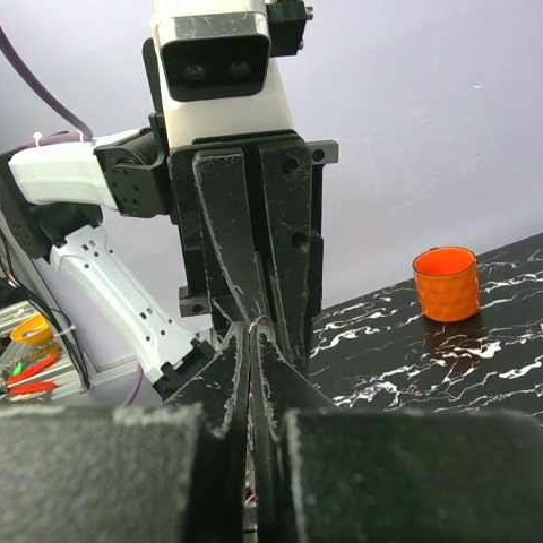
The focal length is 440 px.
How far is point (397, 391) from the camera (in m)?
0.568
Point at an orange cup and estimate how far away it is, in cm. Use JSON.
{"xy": [445, 272], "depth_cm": 67.5}
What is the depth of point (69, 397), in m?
0.808
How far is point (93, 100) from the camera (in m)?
0.683
